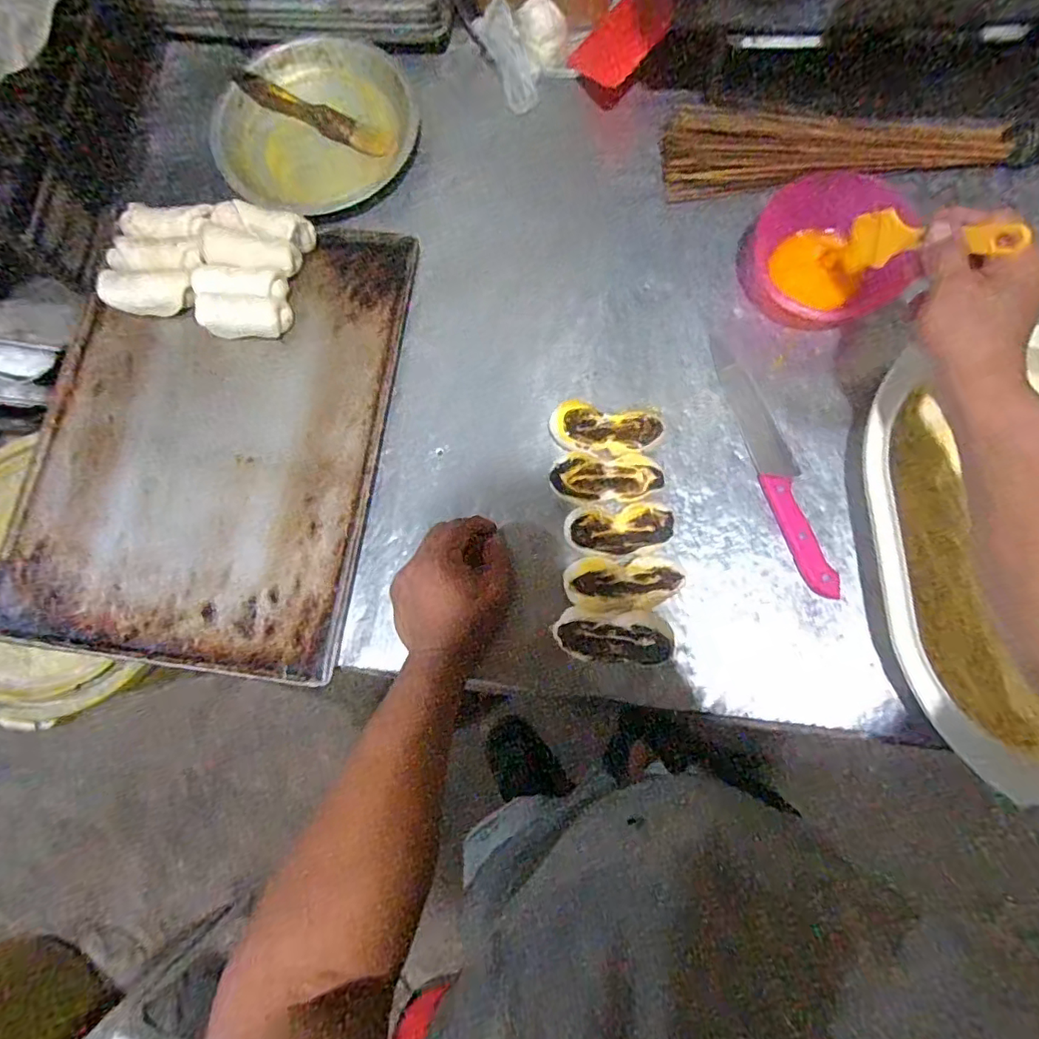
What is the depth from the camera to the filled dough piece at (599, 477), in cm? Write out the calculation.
Edge pixels: (548, 477), (664, 477)
True size parallel to the image plane ≈ 10.6 cm
Size in the image = 664 - 548 = 116 px
Focal length ≈ 560 px
Depth = focal length · true size / size in the image = 560 · 10.6 / 116 = 51.2 cm
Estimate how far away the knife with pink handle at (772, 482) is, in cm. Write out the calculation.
Edge pixels: (724, 342), (824, 598)
True size parallel to the image plane ≈ 25.4 cm
Size in the image = √((824 - 724)² + (598 - 342)²) = 275 px
Depth = focal length · true size / size in the image = 560 · 25.4 / 275 = 51.7 cm
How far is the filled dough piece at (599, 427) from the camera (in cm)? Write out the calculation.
Edge pixels: (548, 422), (661, 437)
True size parallel to the image plane ≈ 10.6 cm
Size in the image = √((661 - 548)² + (437 - 422)²) = 114 px
Depth = focal length · true size / size in the image = 560 · 10.6 / 114 = 52.1 cm
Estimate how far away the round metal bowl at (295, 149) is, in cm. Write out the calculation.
Edge pixels: (209, 128), (419, 128)
True size parallel to the image plane ≈ 22.3 cm
Size in the image = 419 - 209 = 210 px
Depth = focal length · true size / size in the image = 560 · 22.3 / 210 = 59.5 cm
